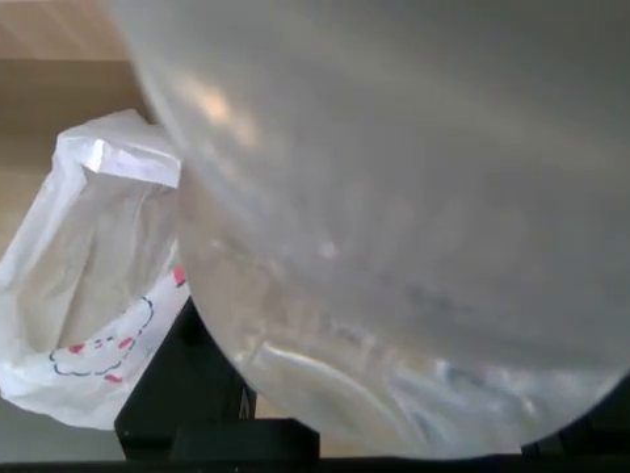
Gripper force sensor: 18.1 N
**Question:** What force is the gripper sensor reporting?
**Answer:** 18.1 N

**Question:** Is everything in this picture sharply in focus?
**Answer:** No, the big translucent object close to the camera looks blurry.

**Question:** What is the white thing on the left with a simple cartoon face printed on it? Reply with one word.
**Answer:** Bag

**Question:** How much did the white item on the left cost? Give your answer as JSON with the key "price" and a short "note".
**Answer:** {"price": null, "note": "The photo doesn't show what it cost."}

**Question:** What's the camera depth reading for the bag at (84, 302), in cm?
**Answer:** 50cm

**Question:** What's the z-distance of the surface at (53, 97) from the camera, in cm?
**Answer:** 68cm

